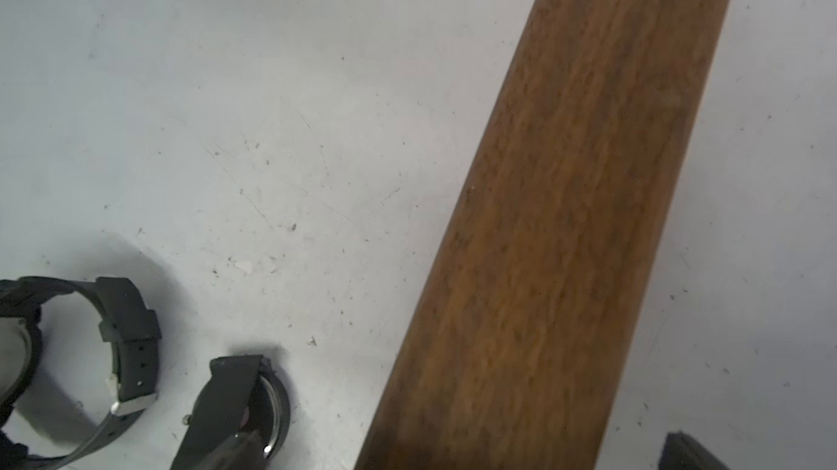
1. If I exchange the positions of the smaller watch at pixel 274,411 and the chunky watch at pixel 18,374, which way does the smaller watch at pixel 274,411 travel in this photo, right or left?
left
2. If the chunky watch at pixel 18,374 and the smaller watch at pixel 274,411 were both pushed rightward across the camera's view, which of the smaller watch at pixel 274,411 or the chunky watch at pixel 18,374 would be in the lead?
the smaller watch
